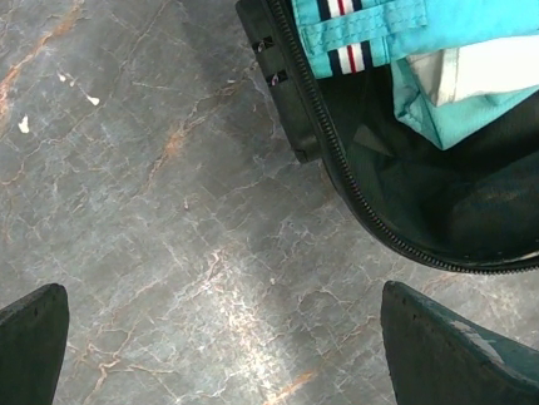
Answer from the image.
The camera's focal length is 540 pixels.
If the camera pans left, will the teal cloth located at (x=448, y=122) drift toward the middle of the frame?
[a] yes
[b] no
b
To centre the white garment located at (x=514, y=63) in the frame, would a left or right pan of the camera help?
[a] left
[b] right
b
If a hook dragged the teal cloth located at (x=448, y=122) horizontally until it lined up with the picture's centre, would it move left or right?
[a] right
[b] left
b
